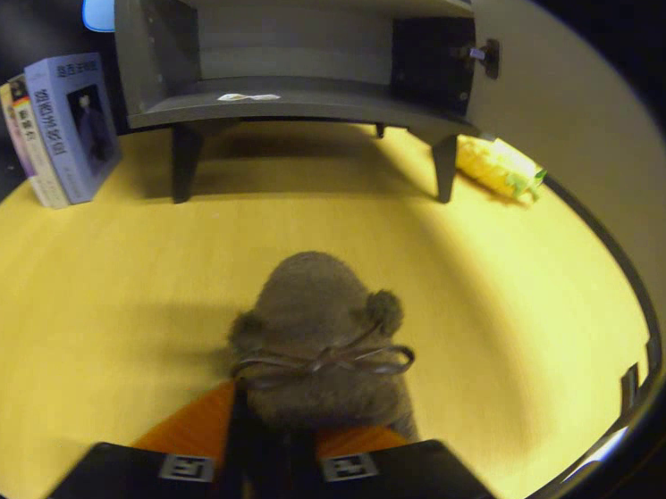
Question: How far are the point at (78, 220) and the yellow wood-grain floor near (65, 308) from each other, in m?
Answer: Roughly 0.152 m.

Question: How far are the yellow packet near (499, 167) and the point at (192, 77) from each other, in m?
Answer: Roughly 0.481 m.

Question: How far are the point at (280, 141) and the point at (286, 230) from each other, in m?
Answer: Roughly 0.255 m.

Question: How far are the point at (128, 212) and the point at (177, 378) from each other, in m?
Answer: Roughly 0.230 m.

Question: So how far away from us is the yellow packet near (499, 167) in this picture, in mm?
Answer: Around 377 mm.

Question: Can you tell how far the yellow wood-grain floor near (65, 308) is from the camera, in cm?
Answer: The camera is 16.6 cm from the yellow wood-grain floor near (65, 308).

